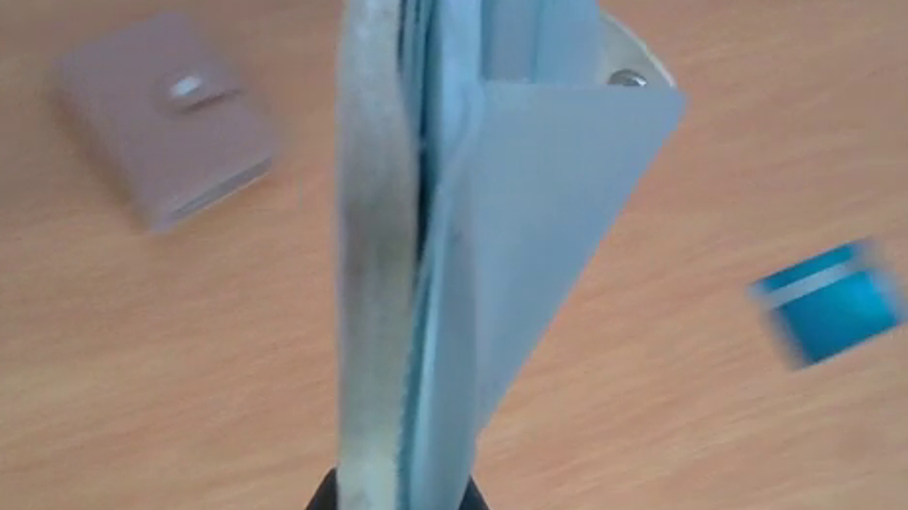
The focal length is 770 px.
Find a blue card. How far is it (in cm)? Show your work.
Position in the image: (832, 299)
Edge pixels: (812, 258), (852, 344)
Apparent span = √((852 − 812)² + (344 − 258)²) = 95 px
Real span ≈ 5.3 cm
Distance from the camera = focal length × real span / apparent span = 770 × 5.3 / 95 = 43.0 cm
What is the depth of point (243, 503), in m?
0.341
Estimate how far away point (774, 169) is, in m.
0.468
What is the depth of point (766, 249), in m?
0.444
